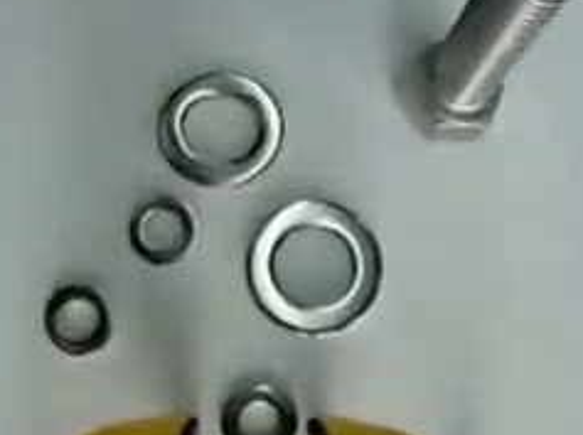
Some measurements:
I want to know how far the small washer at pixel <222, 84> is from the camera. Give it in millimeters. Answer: ~154mm
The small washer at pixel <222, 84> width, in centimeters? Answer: ~3.6cm
